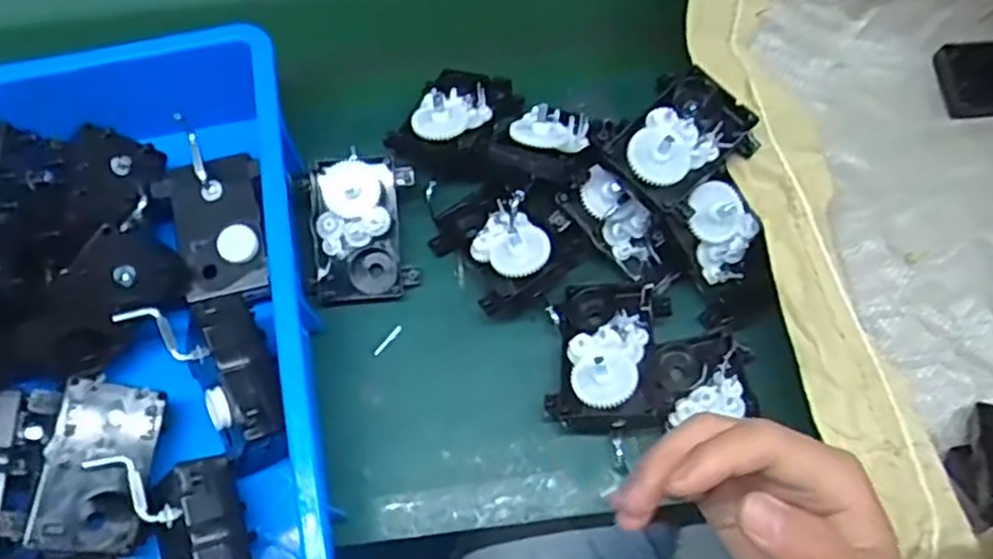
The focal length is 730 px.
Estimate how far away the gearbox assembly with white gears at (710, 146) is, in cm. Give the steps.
Endpoints: (726, 92), (641, 193)
Actual size ≈ 8.8 cm
Size in pixels = sqrt((726 - 641)^2 + (193 - 92)^2) = 132 px
Depth = focal length * actual size / size in pixels = 730 * 8.8 / 132 = 48.7 cm
